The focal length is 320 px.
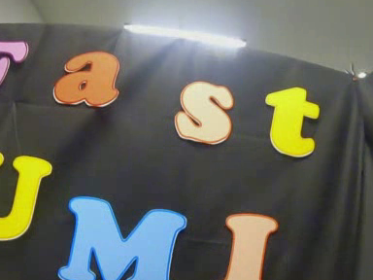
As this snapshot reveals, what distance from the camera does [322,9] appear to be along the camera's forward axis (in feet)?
7.013

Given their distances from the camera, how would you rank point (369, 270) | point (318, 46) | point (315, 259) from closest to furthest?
point (369, 270) < point (315, 259) < point (318, 46)

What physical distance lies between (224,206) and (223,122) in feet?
0.994

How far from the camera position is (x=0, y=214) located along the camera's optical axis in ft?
2.511

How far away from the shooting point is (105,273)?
29.46 inches

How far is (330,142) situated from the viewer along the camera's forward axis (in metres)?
1.001

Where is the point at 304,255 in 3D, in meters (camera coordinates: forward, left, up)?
(0.832, -0.365, -0.381)

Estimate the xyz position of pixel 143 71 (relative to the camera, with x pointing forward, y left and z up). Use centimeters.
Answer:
(102.1, 14.1, 26.4)

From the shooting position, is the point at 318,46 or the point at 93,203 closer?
the point at 93,203

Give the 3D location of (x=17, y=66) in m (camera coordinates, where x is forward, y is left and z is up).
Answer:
(0.972, 0.591, 0.317)

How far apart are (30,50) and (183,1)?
1.762 meters

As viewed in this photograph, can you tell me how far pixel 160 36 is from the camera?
110.0cm

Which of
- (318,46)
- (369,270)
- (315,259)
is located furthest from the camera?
(318,46)

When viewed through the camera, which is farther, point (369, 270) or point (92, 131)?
point (92, 131)

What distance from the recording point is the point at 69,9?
8.372 feet

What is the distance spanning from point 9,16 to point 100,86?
195.5 centimetres

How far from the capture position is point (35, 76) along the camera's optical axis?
0.959 m

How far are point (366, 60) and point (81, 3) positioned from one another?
2704 mm

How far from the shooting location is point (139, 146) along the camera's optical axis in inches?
35.79

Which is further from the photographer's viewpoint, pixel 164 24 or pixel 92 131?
pixel 164 24

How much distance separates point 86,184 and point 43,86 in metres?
0.414

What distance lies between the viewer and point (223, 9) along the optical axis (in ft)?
7.925

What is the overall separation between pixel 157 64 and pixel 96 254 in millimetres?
719
